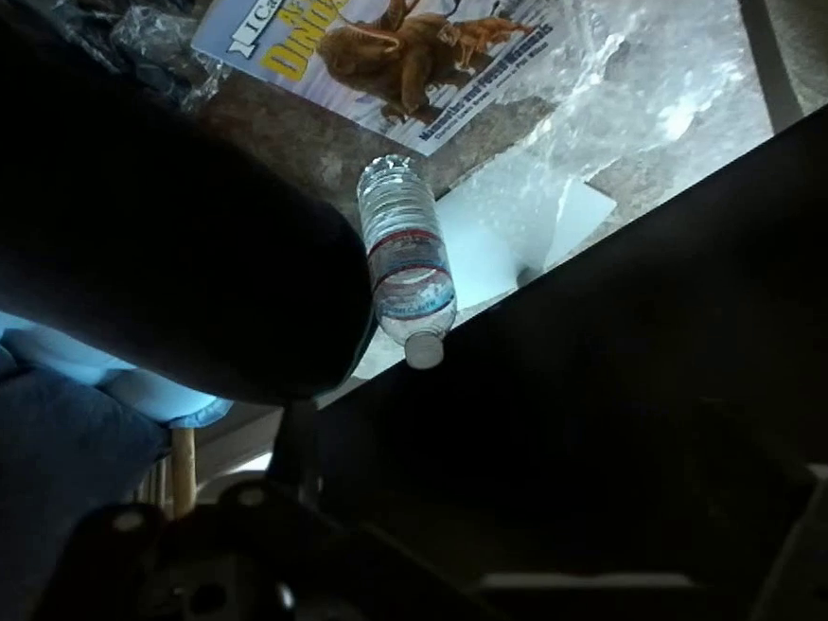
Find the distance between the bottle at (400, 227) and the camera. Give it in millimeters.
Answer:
552 millimeters.
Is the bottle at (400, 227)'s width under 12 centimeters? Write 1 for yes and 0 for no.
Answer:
1
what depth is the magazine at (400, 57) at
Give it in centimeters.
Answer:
50.3 centimeters.
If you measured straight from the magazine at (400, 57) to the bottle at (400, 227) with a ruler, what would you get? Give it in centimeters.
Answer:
12.6 centimeters.
